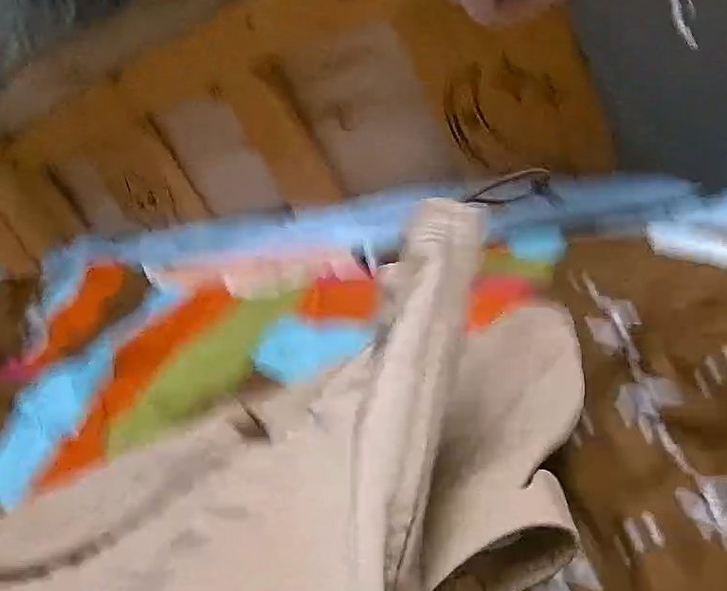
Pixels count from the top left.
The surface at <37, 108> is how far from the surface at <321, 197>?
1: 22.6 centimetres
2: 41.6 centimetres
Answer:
2
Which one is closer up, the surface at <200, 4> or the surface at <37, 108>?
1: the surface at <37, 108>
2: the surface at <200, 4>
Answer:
2
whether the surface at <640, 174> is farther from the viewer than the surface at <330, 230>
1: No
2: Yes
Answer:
1
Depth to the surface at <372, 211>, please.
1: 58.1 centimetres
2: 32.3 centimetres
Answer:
1
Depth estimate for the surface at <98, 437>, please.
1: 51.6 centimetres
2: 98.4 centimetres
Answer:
1
